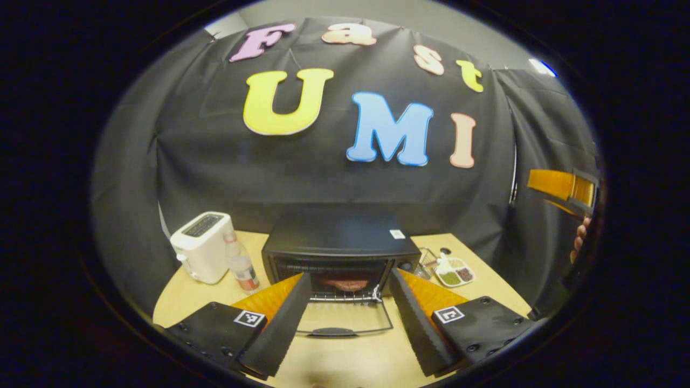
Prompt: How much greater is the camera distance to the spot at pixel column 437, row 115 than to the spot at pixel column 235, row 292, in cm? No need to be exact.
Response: 27

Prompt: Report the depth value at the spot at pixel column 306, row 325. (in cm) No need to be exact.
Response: 29

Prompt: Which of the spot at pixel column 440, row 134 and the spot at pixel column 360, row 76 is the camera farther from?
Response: spot at pixel column 440, row 134

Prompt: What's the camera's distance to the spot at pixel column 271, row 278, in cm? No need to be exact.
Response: 35

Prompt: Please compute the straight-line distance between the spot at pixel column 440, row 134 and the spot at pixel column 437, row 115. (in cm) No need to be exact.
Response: 10

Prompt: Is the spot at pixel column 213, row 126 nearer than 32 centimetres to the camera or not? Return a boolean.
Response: false

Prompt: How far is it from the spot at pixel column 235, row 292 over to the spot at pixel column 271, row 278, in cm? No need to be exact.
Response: 16

